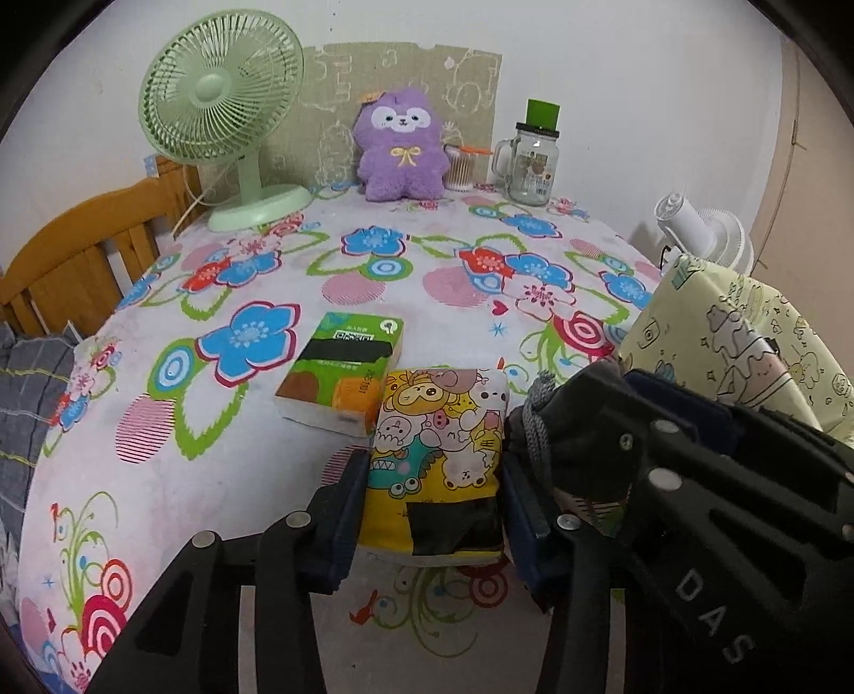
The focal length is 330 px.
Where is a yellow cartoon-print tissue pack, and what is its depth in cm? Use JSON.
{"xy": [431, 427], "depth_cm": 11.7}
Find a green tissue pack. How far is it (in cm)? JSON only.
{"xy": [342, 375], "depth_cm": 16.3}
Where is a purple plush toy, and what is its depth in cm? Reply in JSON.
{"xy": [399, 150], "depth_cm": 39.6}
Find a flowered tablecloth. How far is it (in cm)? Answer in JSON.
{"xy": [214, 480], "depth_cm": 14.1}
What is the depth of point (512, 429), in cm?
12.3
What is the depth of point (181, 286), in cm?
26.8
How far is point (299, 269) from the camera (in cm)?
28.8
